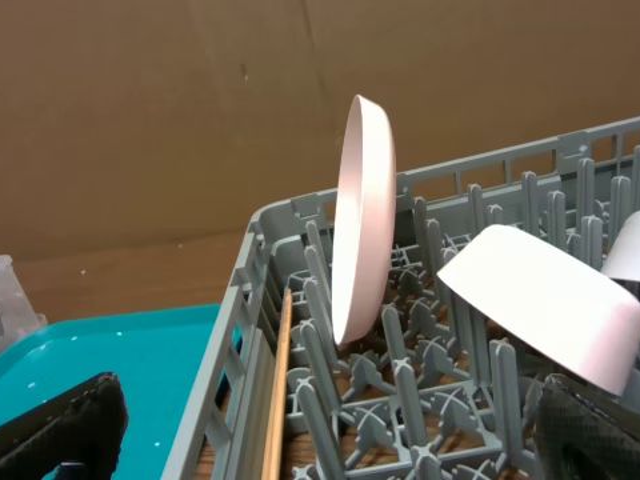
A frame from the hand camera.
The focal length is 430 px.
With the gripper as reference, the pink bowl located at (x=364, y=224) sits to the right.
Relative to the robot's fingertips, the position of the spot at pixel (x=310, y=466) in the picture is lower.
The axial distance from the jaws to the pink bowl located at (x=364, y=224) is 15.1 cm.
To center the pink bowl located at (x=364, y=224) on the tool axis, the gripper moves 1.9 cm right and 2.2 cm down.
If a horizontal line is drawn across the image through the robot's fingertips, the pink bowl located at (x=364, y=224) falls above it.
